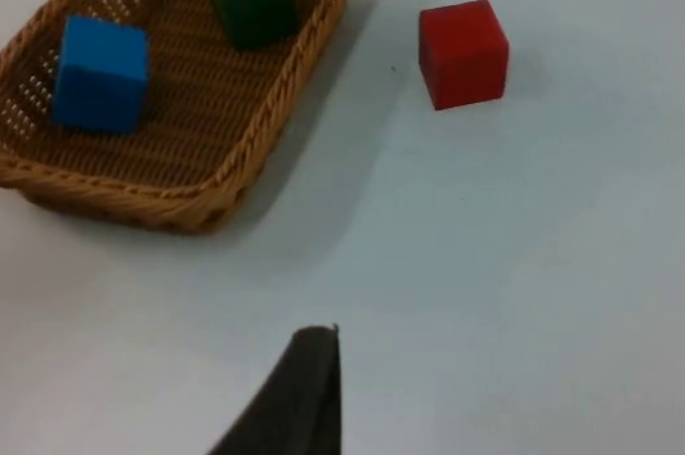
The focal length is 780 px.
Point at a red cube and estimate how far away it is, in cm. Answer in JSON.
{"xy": [464, 53], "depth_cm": 50.5}
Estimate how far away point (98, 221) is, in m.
0.495
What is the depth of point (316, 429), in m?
0.089
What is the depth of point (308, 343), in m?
0.110
